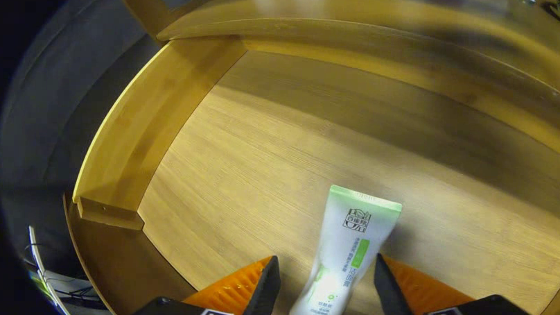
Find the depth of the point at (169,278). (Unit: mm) approximately 175mm
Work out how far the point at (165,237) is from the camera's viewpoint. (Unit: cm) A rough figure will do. approximately 22cm
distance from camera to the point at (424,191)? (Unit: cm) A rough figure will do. approximately 15cm
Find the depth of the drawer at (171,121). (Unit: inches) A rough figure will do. approximately 10in
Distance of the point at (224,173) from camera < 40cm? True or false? true
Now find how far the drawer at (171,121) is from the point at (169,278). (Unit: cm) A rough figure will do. approximately 20cm
